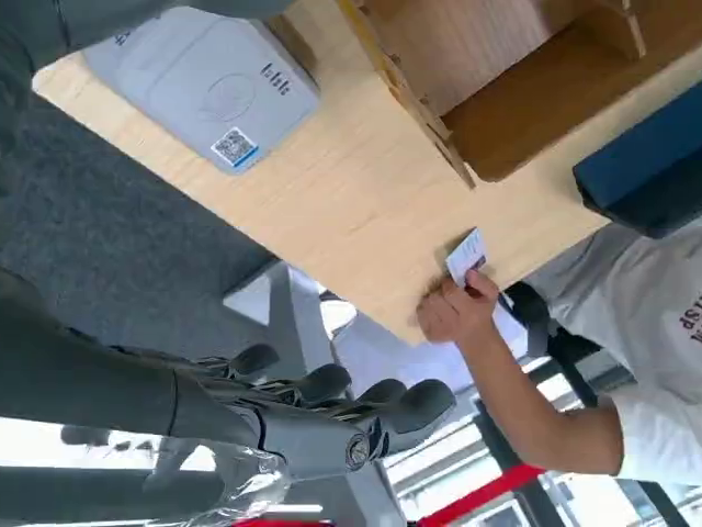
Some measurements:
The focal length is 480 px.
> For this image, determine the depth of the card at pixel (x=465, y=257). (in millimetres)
Around 568 millimetres
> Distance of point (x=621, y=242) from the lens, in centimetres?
Around 94 centimetres
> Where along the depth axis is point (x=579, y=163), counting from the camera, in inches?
Around 21 inches
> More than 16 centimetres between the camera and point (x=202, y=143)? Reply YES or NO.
YES
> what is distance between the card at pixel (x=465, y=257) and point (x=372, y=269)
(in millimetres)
Around 120 millimetres
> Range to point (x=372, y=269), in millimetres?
Around 525 millimetres
